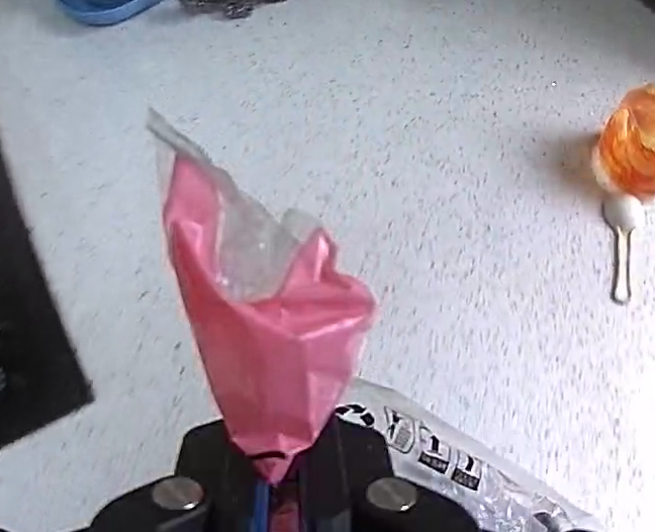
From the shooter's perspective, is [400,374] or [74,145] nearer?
[400,374]

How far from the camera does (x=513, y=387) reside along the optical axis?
0.33m

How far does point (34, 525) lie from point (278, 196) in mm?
252

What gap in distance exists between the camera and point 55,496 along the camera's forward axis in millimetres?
303

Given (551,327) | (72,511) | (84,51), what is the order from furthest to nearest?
(84,51), (551,327), (72,511)

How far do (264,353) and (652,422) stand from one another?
12.35 inches

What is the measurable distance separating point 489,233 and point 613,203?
91 mm

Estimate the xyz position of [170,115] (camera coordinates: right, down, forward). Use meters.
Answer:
(-0.115, -0.110, 0.437)

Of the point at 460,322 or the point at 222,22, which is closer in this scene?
the point at 460,322

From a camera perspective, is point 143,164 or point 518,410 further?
point 143,164

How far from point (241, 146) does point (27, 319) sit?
185mm

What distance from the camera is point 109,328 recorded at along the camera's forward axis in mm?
353

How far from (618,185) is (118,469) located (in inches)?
13.98

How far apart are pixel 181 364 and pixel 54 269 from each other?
11.1 cm

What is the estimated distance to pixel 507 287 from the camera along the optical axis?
36.0cm

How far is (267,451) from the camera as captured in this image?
0.283ft

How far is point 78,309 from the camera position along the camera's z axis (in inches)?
14.11

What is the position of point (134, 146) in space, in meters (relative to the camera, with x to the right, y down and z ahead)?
(-0.137, -0.085, 0.422)

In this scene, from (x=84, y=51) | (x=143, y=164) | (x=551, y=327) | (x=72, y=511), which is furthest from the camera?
(x=84, y=51)

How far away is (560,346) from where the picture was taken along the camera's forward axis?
0.34 m

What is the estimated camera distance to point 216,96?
1.459ft

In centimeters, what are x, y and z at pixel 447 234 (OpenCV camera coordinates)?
(7.4, -1.9, 38.0)

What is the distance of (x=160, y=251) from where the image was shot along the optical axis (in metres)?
0.38
